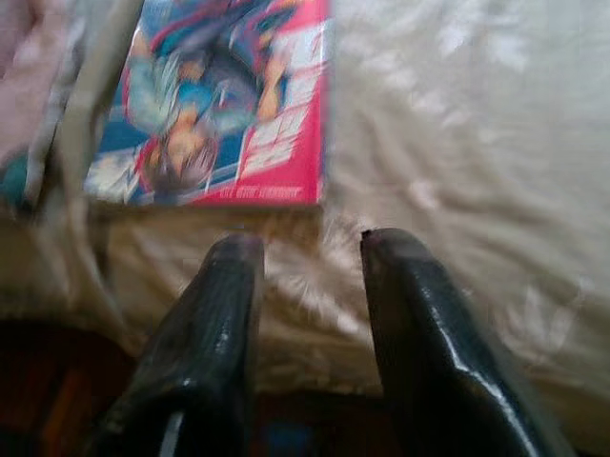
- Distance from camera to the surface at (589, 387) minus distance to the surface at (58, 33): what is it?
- Depth difference is -0.049 metres.
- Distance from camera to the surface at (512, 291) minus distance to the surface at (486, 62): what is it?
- Depth difference is -0.062 metres.
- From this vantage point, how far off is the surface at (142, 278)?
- That's 0.248 metres.
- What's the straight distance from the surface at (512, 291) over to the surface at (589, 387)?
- Roughly 0.068 metres.
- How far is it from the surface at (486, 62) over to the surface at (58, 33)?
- roughly 0.307 metres
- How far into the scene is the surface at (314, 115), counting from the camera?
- 0.255 metres, roughly.
